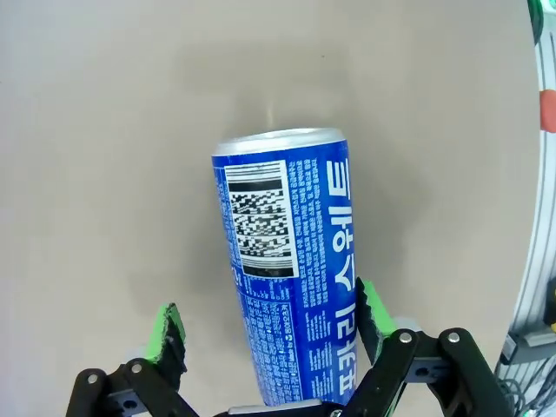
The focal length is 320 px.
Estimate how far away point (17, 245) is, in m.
0.157
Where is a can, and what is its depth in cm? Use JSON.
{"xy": [292, 278], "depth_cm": 10.8}
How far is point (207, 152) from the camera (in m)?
0.149
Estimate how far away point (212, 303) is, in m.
0.170
